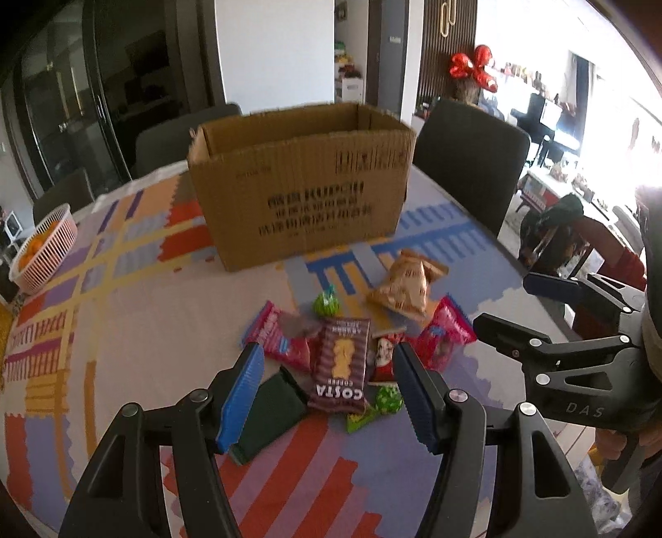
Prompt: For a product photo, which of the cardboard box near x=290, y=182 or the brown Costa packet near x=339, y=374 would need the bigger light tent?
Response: The cardboard box

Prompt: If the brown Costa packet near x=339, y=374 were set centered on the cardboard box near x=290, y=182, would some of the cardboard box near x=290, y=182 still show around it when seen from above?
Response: Yes

